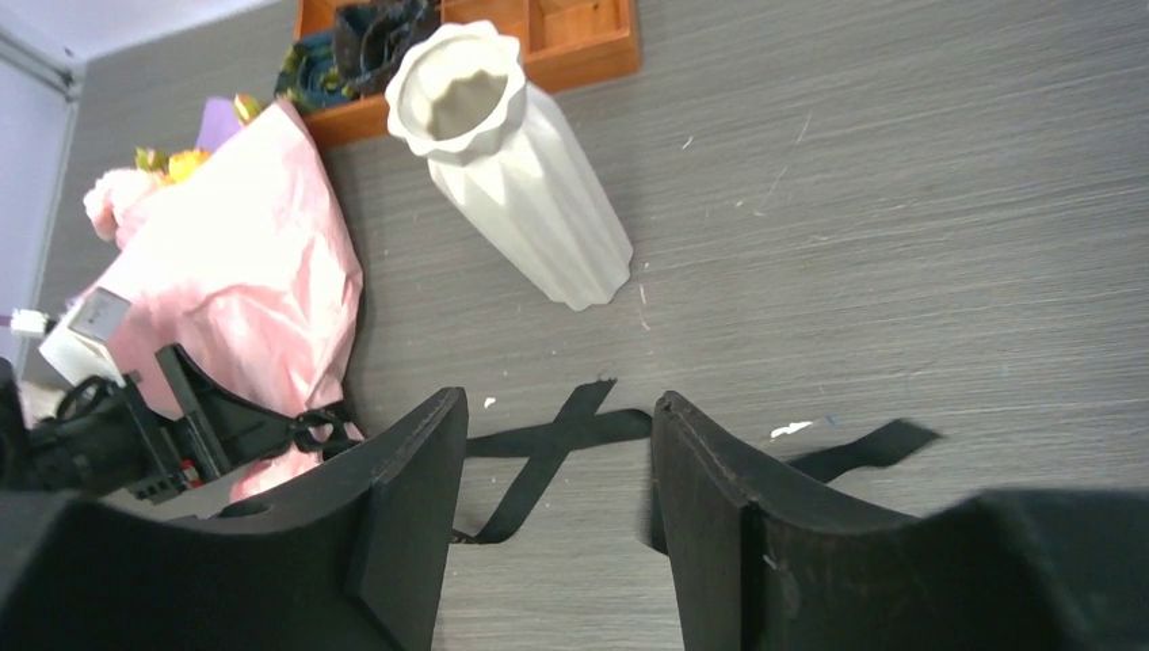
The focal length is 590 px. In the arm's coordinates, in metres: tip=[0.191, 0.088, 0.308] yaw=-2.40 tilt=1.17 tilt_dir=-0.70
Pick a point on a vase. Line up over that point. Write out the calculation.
Vase: pixel (516, 155)
Spot straight below the gripper: (687, 466)
Offset right in the picture: about -0.049 m
Offset up in the picture: about 0.136 m
Picture right, in the arm's axes = (cos(yaw), sin(yaw)) = (cos(-2.40), sin(-2.40)) = (-0.737, -0.675)
Picture up, in the arm's axes = (-sin(yaw), cos(yaw)) = (0.675, -0.737)
Move = offset right * picture right + offset up * picture up = -0.049 * (-0.737, -0.675) + 0.136 * (0.675, -0.737) = (0.128, -0.067) m
Target = tip + move = (0.191, 0.088) + (0.128, -0.067) = (0.319, 0.021) m
Distance to move = sqrt(0.128^2 + (-0.067)^2) = 0.144 m
Lined up before moving (within 0.02 m)? 0.144 >= 0.02, so no
